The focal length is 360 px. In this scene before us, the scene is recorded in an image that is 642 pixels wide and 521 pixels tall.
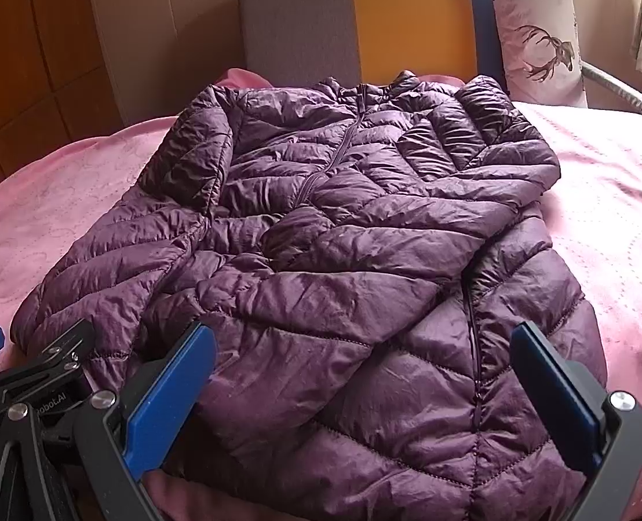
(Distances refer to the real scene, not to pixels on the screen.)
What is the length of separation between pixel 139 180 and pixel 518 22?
108.7 centimetres

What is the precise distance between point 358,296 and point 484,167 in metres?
0.230

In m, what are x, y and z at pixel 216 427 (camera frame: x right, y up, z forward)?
(-0.053, -0.083, 0.157)

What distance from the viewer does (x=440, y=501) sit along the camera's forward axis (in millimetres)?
136

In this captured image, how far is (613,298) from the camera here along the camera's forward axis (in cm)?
22.8

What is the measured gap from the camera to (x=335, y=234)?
251 millimetres

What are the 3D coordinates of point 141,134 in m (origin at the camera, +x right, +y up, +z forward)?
(-0.380, 0.249, 0.637)

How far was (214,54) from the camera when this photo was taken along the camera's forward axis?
4.312ft

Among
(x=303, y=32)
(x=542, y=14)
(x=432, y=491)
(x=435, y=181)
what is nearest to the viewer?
(x=432, y=491)

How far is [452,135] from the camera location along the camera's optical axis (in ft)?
1.244

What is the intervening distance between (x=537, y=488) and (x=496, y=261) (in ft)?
0.555

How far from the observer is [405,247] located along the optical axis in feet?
0.755

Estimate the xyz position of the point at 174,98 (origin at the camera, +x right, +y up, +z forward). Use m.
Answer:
(-0.724, 0.752, 1.472)

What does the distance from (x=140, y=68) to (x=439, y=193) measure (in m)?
1.723

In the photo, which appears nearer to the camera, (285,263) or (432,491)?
(432,491)

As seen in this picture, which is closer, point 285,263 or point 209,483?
point 209,483

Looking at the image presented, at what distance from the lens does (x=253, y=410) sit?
162mm

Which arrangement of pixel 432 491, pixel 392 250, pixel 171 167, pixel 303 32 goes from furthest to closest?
pixel 303 32 > pixel 171 167 > pixel 392 250 > pixel 432 491

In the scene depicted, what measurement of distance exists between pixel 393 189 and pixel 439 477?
23.0 centimetres

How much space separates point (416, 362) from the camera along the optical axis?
0.194 metres

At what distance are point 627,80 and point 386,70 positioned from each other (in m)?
1.235

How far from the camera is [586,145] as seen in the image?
399 millimetres

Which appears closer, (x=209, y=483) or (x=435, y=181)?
(x=209, y=483)
